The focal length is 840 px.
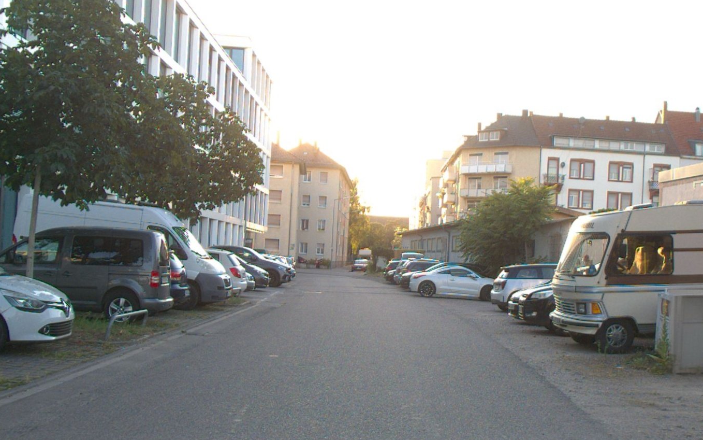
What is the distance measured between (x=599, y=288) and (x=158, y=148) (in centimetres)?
806

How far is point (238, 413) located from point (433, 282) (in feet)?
89.8

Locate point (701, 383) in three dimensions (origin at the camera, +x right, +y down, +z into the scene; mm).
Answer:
(4810, 2140, 11232)

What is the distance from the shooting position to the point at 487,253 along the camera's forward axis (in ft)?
132

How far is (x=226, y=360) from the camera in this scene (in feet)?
40.0

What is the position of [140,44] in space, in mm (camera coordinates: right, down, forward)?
(-3779, -2992, 15258)

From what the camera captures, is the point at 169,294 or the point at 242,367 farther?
the point at 169,294

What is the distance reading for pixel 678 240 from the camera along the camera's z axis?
1467cm

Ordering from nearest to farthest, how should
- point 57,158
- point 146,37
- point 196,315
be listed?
point 57,158 < point 146,37 < point 196,315

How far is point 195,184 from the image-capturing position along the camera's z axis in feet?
75.0

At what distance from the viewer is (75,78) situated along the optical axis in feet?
44.2

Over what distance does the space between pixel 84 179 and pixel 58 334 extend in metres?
2.51

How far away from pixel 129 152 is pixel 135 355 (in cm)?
299

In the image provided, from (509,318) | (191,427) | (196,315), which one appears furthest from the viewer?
(509,318)

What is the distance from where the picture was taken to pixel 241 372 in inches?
434

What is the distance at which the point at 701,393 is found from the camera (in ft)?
34.2

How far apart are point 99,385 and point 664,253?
10344 millimetres

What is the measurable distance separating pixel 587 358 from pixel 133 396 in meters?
7.76

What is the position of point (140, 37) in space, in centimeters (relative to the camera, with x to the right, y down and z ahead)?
(-360, -297, 1457)

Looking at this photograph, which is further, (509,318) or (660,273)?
(509,318)

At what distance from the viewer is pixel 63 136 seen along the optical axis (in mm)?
14680

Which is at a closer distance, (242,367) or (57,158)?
(242,367)

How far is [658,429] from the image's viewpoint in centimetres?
793
